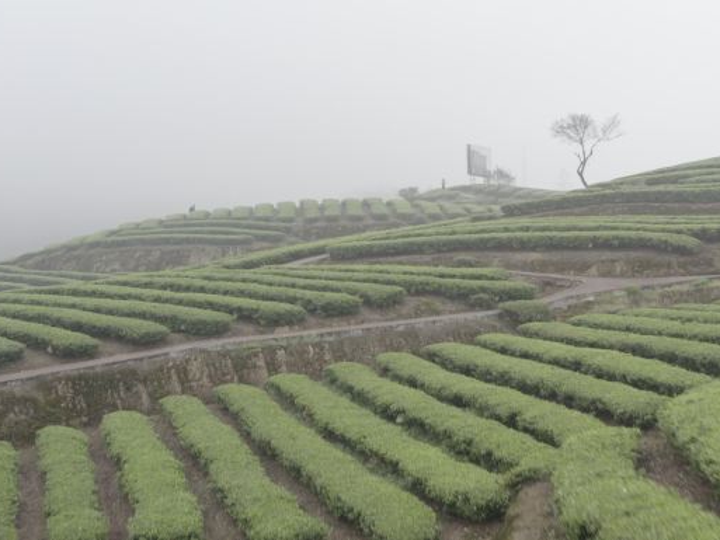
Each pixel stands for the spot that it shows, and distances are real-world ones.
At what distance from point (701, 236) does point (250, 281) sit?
28053 millimetres

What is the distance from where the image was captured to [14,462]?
18.6m

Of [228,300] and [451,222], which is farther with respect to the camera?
[451,222]

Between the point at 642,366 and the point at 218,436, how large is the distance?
13.4 meters

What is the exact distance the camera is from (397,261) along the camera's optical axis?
42.5 meters

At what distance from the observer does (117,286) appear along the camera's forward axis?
35570mm

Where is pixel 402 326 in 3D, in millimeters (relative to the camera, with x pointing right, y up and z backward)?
(1927, -2579, -28116)

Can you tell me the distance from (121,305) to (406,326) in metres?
14.3

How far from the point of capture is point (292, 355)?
2600 centimetres

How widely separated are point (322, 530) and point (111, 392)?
13442mm

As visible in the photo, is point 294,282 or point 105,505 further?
point 294,282

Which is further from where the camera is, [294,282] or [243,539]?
[294,282]

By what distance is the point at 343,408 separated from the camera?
64.7ft

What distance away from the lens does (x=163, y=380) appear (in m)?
24.2

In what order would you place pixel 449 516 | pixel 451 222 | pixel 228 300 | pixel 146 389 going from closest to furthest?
pixel 449 516, pixel 146 389, pixel 228 300, pixel 451 222

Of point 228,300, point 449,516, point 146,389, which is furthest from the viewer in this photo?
point 228,300

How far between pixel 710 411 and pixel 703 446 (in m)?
2.21

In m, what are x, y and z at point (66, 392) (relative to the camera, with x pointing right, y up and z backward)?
(-11.08, -4.61, -22.89)

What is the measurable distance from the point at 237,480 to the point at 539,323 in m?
16.4

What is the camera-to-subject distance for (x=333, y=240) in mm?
53155

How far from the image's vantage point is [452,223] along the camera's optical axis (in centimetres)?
5619

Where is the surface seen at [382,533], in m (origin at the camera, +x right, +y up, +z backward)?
(0.47, -5.51, -12.78)

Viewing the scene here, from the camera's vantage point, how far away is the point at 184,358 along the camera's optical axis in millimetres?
25236
